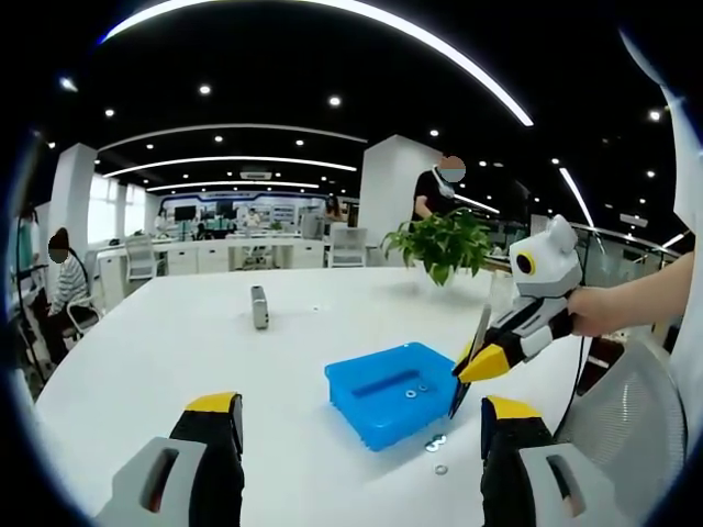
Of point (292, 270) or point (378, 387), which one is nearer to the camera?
point (378, 387)

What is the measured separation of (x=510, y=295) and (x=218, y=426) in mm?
807

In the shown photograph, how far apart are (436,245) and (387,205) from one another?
2.519 meters

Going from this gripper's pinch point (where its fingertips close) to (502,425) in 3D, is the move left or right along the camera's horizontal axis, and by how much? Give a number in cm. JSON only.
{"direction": "right", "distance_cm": 5.4}

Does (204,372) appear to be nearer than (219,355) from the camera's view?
Yes

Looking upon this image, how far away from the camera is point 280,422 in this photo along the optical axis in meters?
0.232

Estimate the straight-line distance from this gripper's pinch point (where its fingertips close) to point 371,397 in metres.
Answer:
0.201

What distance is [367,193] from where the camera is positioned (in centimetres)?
351.9

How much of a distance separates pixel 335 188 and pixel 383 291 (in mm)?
4840

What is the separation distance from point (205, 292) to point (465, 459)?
32.00 inches

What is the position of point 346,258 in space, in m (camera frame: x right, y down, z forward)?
(-0.237, -0.352, 3.007)

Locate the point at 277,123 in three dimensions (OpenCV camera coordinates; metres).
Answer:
(-1.371, -2.545, 2.800)

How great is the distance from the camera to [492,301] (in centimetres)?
69.3

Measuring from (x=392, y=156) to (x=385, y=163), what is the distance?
19.6 centimetres

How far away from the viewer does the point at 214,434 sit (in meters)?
0.058

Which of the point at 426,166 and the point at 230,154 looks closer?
the point at 426,166

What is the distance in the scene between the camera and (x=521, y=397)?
279mm

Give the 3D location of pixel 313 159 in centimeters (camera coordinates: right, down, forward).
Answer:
(-110.8, -272.8, 441.8)

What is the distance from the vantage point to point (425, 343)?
0.474 metres

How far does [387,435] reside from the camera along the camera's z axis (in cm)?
20.1

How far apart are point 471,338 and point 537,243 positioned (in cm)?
36.2

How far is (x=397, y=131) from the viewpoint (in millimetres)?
2922

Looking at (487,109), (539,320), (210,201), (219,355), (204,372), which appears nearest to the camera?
(539,320)

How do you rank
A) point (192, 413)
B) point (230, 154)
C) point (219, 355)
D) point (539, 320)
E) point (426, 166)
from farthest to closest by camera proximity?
1. point (230, 154)
2. point (426, 166)
3. point (219, 355)
4. point (539, 320)
5. point (192, 413)

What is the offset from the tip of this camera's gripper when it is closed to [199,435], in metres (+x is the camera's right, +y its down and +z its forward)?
(-0.062, -0.006, -0.062)

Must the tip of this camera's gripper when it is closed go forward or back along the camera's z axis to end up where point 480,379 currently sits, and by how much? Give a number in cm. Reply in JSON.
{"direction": "forward", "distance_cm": 6.6}

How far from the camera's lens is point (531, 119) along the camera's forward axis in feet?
5.261
